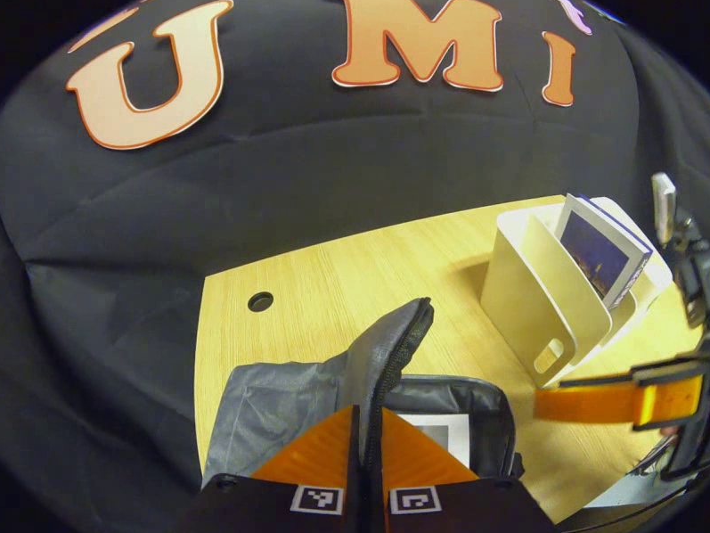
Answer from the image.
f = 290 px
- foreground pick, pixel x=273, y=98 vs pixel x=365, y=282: Pixel x=273, y=98
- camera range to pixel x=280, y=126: 451 mm
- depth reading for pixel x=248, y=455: 294 mm
